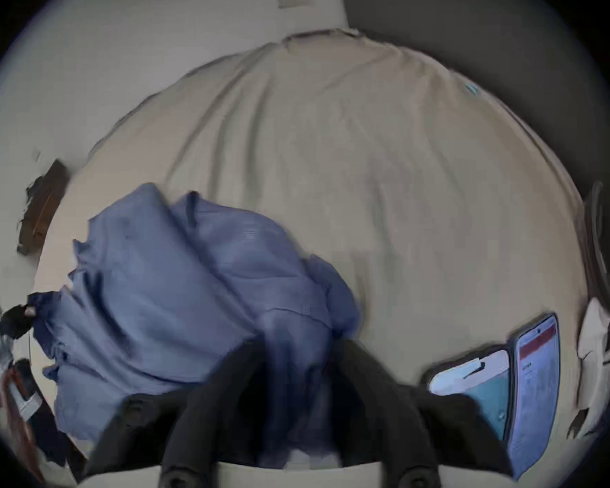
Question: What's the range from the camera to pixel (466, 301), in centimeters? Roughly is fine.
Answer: 11 centimeters.

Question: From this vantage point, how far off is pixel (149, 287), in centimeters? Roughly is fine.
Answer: 13 centimeters.

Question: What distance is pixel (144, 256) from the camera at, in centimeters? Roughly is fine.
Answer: 15 centimeters.

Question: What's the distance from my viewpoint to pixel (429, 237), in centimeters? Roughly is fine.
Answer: 13 centimeters.

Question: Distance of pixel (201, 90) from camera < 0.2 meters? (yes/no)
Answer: No.

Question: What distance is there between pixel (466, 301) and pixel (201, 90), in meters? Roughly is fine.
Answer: 0.75 meters.

